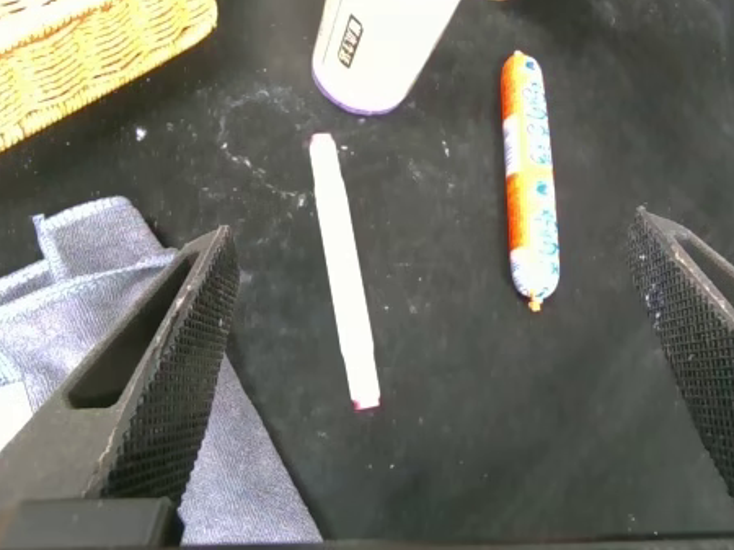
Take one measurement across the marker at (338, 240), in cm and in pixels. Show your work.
Actual size ≈ 15.6 cm
Endpoints: (320, 133), (368, 408)
Apparent size = √((368 − 320)² + (408 − 133)²) = 279 px
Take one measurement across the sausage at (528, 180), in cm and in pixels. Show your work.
Actual size ≈ 2.8 cm
Endpoints: (506, 182), (553, 179)
Apparent size = √((553 − 506)² + (182 − 179)²) = 47 px
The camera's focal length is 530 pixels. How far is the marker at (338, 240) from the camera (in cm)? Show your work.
Depth = focal length × actual size / apparent size = 530 × 15.6 / 279 = 29.6 cm
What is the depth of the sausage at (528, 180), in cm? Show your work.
Depth = focal length × actual size / apparent size = 530 × 2.8 / 47 = 31.6 cm
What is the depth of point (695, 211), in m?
0.386
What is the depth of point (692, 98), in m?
0.423
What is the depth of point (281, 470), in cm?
23.5
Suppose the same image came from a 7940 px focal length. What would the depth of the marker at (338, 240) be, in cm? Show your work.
Depth = focal length × actual size / apparent size = 7940 × 15.6 / 279 = 444.0 cm
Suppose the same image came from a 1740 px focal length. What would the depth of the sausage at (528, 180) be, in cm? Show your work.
Depth = focal length × actual size / apparent size = 1740 × 2.8 / 47 = 103.7 cm
